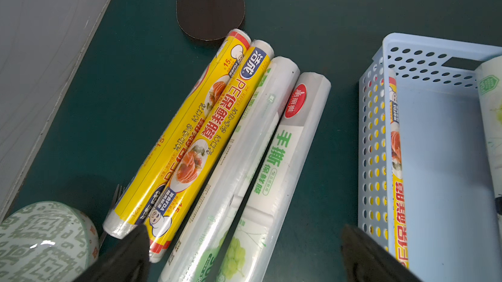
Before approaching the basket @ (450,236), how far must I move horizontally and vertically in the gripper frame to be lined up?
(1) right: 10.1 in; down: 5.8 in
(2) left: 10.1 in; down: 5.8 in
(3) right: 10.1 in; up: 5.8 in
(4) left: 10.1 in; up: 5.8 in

(1) right: 10.1 in; down: 5.8 in

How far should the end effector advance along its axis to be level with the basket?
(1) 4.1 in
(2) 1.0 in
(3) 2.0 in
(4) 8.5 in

(1) 4.1 in

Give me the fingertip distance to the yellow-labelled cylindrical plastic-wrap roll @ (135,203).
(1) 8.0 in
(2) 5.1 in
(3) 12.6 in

(1) 8.0 in

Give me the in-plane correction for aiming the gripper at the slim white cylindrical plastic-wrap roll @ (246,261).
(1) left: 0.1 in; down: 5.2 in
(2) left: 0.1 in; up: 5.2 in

(1) left: 0.1 in; down: 5.2 in

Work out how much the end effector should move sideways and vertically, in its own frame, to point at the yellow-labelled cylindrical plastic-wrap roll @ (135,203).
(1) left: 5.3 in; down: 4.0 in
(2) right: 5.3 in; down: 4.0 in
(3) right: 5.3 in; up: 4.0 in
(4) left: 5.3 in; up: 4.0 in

(1) left: 5.3 in; down: 4.0 in

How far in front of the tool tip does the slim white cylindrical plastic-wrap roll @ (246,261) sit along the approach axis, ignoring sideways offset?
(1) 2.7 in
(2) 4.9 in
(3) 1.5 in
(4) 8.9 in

(1) 2.7 in

